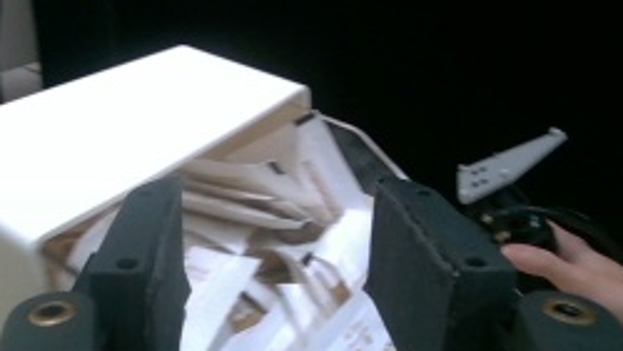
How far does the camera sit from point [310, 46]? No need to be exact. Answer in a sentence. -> The camera sees point [310, 46] at a depth of 110 cm.
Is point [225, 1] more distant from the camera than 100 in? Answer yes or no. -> No
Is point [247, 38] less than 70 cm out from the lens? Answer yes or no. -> No
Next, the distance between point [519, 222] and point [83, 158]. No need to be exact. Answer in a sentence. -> Point [519, 222] and point [83, 158] sit about 39 cm from each other.
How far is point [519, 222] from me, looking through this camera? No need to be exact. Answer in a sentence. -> Seen from the camera, point [519, 222] lies at a depth of 46 cm.
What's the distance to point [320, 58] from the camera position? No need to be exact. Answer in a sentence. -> Along the camera's viewing axis, point [320, 58] is 110 cm out.
